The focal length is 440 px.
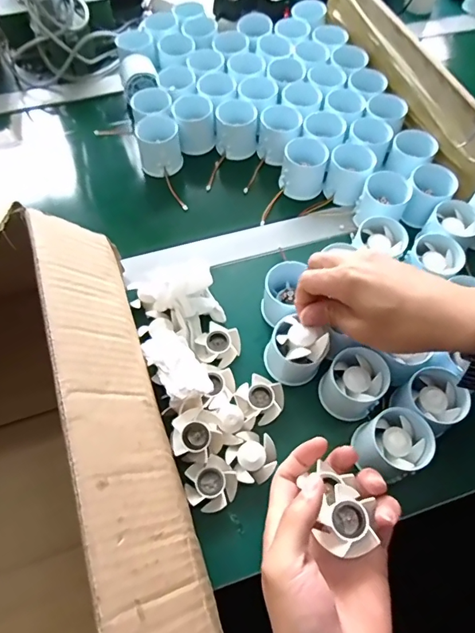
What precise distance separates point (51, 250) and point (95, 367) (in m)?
0.108

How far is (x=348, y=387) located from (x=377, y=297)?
0.328 ft

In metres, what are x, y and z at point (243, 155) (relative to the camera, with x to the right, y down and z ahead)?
(0.008, -0.215, 0.591)

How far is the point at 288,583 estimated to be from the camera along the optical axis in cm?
25.7

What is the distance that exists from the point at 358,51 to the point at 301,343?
48.8 cm

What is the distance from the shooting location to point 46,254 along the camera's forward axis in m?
0.358

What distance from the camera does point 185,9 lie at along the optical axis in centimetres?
69.2

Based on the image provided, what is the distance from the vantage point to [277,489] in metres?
0.327

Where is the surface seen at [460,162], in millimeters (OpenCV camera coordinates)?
(259, -179, 515)

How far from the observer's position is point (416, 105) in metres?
0.559

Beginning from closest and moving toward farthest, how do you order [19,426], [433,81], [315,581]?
[315,581], [19,426], [433,81]

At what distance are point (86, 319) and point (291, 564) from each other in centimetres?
22.9

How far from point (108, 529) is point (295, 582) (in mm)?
116

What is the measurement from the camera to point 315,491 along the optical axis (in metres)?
0.285

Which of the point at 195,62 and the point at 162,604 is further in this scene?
the point at 195,62

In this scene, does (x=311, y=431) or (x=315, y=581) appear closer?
(x=315, y=581)

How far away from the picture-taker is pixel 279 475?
336 millimetres

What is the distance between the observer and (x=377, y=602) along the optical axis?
28.0 centimetres

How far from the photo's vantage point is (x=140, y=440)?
324 millimetres

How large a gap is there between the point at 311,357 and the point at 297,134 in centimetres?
30.9

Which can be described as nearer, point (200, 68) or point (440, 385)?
point (440, 385)

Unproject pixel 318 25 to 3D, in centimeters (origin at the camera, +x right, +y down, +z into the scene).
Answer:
(12.3, -43.9, 67.1)

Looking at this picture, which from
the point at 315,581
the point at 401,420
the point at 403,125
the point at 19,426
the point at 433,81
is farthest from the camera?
the point at 403,125
